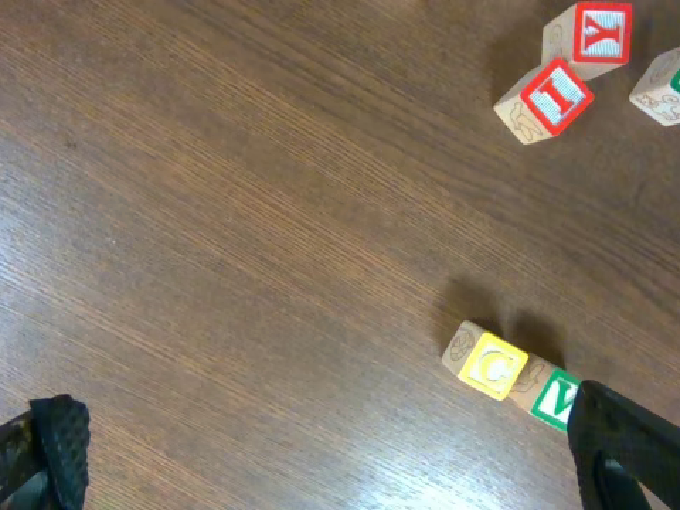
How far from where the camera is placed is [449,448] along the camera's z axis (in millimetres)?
288

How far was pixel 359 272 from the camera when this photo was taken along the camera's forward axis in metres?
0.273

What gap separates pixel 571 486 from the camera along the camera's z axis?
0.299 metres

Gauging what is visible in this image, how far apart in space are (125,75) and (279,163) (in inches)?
3.89

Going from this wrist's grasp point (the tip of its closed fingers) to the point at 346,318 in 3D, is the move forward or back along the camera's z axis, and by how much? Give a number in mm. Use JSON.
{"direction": "forward", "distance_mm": 179}

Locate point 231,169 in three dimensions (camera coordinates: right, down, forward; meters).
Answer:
(-0.062, -0.049, 0.260)

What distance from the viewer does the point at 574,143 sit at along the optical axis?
0.280 meters

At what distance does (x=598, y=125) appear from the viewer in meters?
0.280

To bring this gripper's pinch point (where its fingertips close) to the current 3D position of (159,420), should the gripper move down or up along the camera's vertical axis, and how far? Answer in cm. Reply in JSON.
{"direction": "down", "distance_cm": 6.5}

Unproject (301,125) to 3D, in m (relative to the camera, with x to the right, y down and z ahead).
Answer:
(-0.023, -0.074, 0.262)

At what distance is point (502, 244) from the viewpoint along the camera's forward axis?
0.280 meters

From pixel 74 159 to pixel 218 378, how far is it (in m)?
0.151

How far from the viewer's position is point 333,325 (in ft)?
0.898

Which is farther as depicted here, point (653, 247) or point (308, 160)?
point (653, 247)

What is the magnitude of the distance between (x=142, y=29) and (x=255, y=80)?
0.068m

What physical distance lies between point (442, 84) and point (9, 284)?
0.275m

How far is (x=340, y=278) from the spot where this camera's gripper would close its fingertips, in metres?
0.178

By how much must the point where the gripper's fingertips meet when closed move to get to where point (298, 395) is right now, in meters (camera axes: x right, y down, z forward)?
(-0.019, 0.051, 0.181)

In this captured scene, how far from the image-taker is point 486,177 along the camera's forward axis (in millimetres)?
276

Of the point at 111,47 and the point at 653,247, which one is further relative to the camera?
the point at 653,247

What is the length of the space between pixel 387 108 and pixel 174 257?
149mm

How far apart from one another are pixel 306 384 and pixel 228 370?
4.7cm

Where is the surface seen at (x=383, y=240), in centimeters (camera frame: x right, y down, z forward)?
(2.5, -0.9, 27.2)

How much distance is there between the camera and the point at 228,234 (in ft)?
0.863
